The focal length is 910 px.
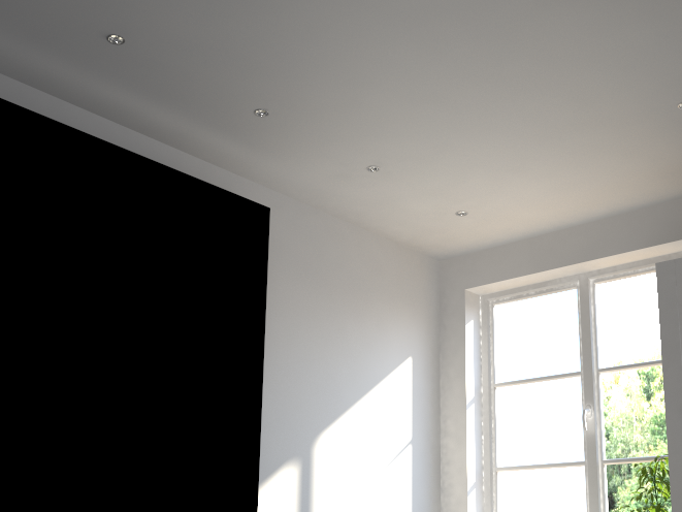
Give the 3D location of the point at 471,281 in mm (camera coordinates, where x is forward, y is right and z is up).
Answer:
(5138, 727, -144)

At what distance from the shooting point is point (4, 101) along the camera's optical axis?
10.5 feet

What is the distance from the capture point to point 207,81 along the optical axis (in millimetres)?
3484

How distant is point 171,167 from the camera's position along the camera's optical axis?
3.98m

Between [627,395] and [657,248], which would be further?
[627,395]

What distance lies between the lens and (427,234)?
493 cm

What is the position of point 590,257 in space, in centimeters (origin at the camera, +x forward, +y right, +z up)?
(466, 126, -1)

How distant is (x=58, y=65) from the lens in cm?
340

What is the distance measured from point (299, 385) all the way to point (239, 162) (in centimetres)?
106

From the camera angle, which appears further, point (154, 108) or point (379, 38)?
point (154, 108)

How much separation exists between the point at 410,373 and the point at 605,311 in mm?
7919

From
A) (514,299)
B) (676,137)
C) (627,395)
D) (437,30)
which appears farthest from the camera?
(627,395)

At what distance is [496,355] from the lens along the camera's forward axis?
16.8ft

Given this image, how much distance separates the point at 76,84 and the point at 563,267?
2.59 m

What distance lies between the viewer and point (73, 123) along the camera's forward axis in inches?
144

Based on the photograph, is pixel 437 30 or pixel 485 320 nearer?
pixel 437 30

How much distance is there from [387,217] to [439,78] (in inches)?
53.3

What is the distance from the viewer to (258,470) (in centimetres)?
370

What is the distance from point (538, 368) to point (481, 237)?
0.76 metres

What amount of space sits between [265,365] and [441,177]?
1.18m

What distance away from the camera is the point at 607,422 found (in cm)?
1169

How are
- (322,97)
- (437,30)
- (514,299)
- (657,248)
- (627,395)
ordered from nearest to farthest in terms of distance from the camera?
(437,30)
(322,97)
(657,248)
(514,299)
(627,395)

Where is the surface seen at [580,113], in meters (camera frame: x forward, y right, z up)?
(3.66, 0.94, 0.55)
